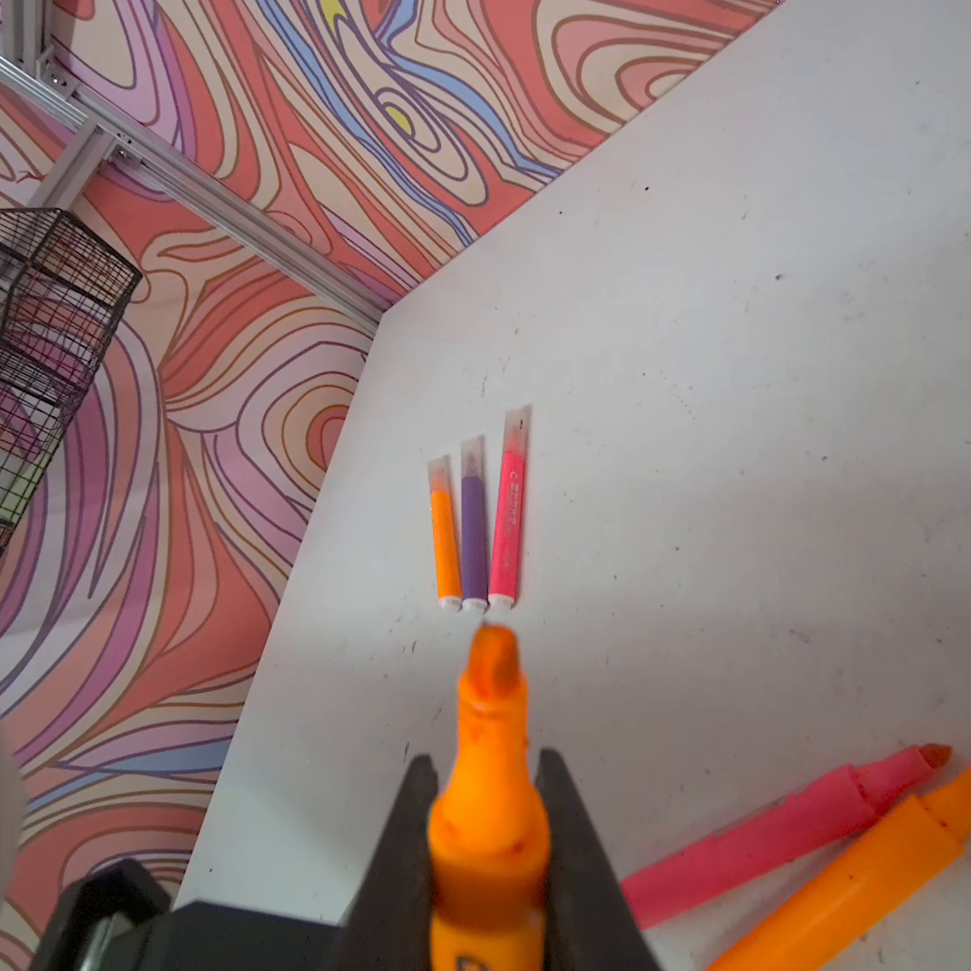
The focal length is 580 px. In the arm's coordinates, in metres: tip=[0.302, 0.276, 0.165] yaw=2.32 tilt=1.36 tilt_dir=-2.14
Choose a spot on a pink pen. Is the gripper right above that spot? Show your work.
Pink pen: pixel (514, 459)
Going straight down, the gripper lands at: (856, 888)
Error right in the picture ≈ -0.115 m
Error up in the picture ≈ 0.238 m
Picture right, in the arm's axes = (cos(yaw), sin(yaw)) = (cos(2.32), sin(2.32)) = (-0.681, 0.732)
Picture up, in the arm's axes = (-sin(yaw), cos(yaw)) = (-0.732, -0.681)
Move = error right · picture right + error up · picture up = -0.115 · (-0.681, 0.732) + 0.238 · (-0.732, -0.681) = (-0.096, -0.246) m
New position = tip + move = (0.302, 0.276) + (-0.096, -0.246) = (0.206, 0.030) m
Length of the move = √((-0.096)² + (-0.246)²) = 0.264 m
Lined up (within 0.02 m)? 0.264 ≥ 0.02, so no
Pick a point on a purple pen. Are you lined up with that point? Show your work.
Purple pen: pixel (473, 505)
Going straight down, the gripper lands at: (856, 888)
Error right in the picture ≈ -0.158 m
Error up in the picture ≈ 0.228 m
Picture right, in the arm's axes = (cos(yaw), sin(yaw)) = (cos(2.32), sin(2.32)) = (-0.681, 0.732)
Picture up, in the arm's axes = (-sin(yaw), cos(yaw)) = (-0.732, -0.681)
Move = error right · picture right + error up · picture up = -0.158 · (-0.681, 0.732) + 0.228 · (-0.732, -0.681) = (-0.059, -0.271) m
New position = tip + move = (0.302, 0.276) + (-0.059, -0.271) = (0.243, 0.005) m
Length of the move = √((-0.059)² + (-0.271)²) = 0.277 m
Lined up (within 0.02 m)? 0.277 ≥ 0.02, so no
